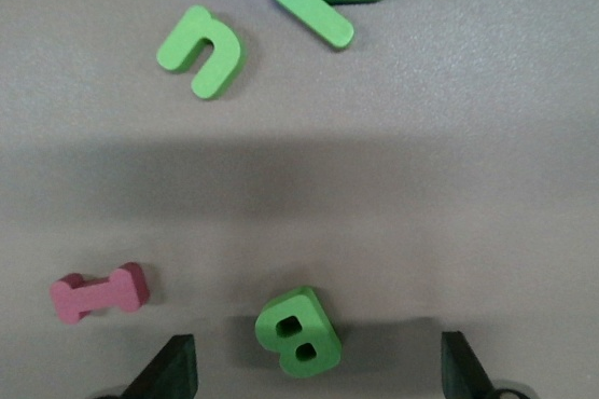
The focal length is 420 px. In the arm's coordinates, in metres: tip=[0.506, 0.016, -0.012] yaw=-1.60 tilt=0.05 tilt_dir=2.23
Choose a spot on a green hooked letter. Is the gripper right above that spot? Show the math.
Green hooked letter: pixel (225, 56)
Spot straight below the gripper: (319, 340)
Offset right in the picture ≈ -0.027 m
Offset up in the picture ≈ 0.106 m
Picture right, in the arm's axes = (cos(yaw), sin(yaw)) = (cos(-1.60), sin(-1.60)) = (-0.029, -1.000)
Picture up, in the arm's axes = (-sin(yaw), cos(yaw)) = (1.000, -0.029)
Move = offset right × picture right + offset up × picture up = -0.027 × (-0.029, -1.000) + 0.106 × (1.000, -0.029) = (0.107, 0.024) m
Goal = tip + move = (0.506, 0.016) + (0.107, 0.024) = (0.613, 0.040) m
Length of the move = √(0.107² + 0.024²) = 0.110 m
Lined up (within 0.02 m)? 0.110 ≥ 0.02, so no
